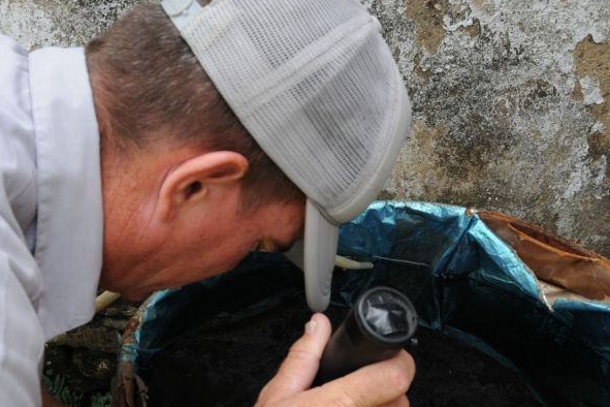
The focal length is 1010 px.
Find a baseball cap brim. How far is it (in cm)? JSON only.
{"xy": [318, 257], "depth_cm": 74.1}
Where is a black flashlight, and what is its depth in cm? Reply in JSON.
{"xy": [370, 333], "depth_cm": 61.9}
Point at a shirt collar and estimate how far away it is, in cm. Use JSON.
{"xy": [65, 188], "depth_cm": 67.2}
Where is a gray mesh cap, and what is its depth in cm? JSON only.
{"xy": [301, 87], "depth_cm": 65.3}
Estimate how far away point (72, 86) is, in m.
0.676
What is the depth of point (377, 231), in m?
0.980
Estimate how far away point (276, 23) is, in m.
0.655
